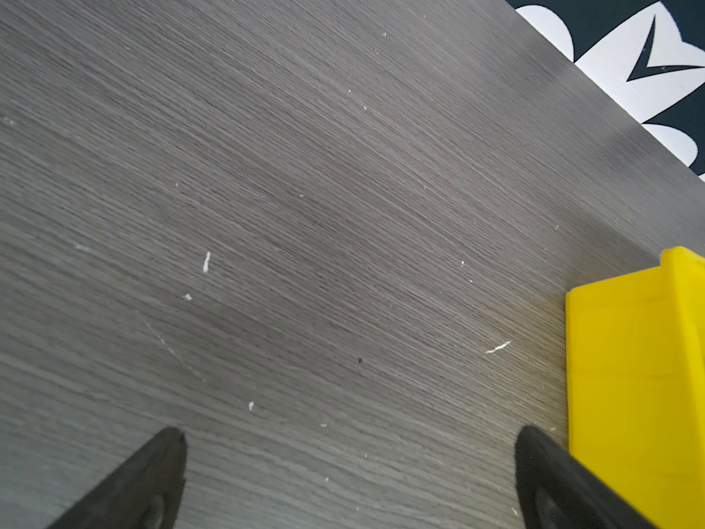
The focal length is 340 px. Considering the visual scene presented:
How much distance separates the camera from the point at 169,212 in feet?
0.53

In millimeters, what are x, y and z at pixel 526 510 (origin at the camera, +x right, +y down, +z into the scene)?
(45, 60, 92)

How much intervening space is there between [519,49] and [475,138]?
161mm

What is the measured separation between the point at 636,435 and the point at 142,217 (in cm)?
28.2

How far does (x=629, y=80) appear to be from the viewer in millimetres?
434

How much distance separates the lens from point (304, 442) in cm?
16.2

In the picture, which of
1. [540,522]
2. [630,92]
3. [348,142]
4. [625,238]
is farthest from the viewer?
[630,92]

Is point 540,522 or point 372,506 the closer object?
point 540,522

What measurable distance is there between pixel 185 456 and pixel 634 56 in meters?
0.57

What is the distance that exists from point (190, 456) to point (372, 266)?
0.13m

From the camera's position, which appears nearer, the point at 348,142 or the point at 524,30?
the point at 348,142

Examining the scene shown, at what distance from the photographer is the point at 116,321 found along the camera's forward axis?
0.464 ft

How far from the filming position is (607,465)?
0.679ft

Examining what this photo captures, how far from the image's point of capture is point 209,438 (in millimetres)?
145

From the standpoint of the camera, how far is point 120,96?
0.17m

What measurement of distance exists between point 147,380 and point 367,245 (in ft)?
0.42

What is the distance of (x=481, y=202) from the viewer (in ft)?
0.86

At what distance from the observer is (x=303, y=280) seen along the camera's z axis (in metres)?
0.18

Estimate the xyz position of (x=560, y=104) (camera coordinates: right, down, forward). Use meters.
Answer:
(0.221, -0.160, 0.372)

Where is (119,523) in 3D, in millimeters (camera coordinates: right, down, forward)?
(-48, 50, 68)

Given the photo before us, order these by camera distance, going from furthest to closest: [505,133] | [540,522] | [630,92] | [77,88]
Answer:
[630,92]
[505,133]
[77,88]
[540,522]

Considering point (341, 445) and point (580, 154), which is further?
point (580, 154)

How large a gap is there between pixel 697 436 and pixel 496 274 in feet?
0.40
